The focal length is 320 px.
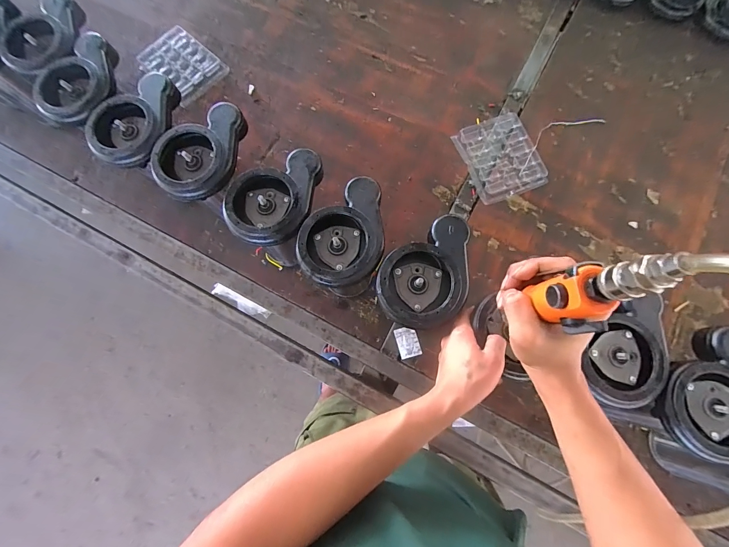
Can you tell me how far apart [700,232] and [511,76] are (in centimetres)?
50.9

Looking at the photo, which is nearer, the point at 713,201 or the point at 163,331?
the point at 713,201

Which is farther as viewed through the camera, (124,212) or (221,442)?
(221,442)

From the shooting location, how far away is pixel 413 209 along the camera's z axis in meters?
0.653

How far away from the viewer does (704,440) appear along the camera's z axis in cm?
38.5

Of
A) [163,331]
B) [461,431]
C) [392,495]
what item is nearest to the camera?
[392,495]

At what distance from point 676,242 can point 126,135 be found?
40.79 inches

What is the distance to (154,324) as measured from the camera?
1436 millimetres

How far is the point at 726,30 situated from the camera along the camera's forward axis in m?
0.723

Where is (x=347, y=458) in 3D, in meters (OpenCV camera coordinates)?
(-0.016, 0.176, 0.301)

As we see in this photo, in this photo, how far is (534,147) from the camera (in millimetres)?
672

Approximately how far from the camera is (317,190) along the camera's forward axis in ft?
2.171

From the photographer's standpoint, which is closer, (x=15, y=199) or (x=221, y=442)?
(x=15, y=199)

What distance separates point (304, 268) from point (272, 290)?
0.694 feet

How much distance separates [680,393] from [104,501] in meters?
1.881

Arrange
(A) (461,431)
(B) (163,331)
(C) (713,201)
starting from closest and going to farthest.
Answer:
1. (C) (713,201)
2. (A) (461,431)
3. (B) (163,331)

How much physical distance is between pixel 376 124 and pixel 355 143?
66mm

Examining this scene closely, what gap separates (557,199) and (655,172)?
8.84 inches

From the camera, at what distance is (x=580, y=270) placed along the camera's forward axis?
231 mm

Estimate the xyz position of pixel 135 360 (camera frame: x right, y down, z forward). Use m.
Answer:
(-1.009, 0.382, 1.396)

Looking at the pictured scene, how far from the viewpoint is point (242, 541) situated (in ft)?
0.810

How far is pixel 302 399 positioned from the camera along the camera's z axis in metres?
1.414

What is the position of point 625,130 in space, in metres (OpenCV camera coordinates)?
(0.565, -0.310, 0.686)
